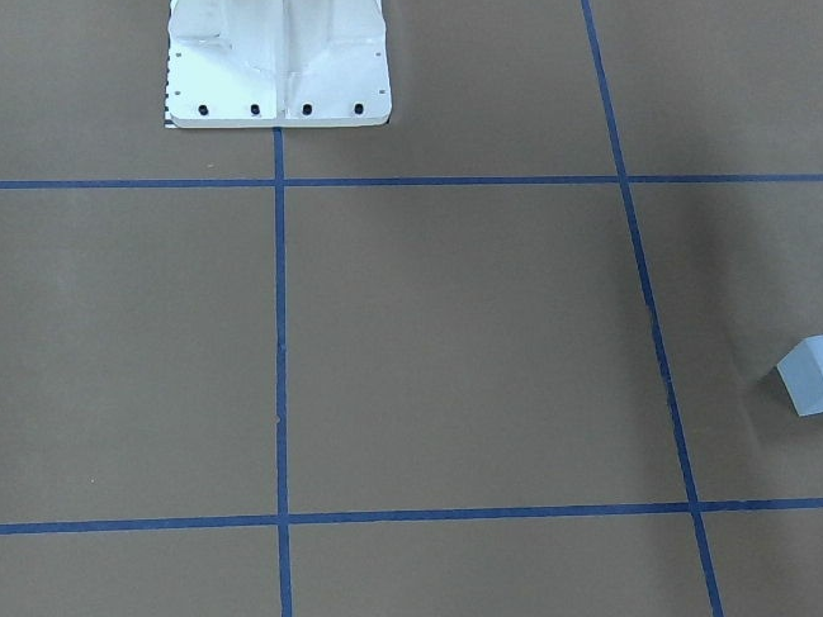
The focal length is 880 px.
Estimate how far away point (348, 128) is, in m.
1.030
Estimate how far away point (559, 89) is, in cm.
107.6
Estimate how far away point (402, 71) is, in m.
1.071
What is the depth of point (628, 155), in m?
1.041
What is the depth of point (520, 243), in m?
0.976
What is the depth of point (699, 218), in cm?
100.9
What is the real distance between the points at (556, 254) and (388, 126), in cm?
25.3
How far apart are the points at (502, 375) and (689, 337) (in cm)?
21.0
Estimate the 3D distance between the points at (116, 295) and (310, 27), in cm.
38.3
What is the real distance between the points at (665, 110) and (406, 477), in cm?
58.3
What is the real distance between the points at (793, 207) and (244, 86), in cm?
65.8
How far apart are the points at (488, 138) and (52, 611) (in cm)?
71.2
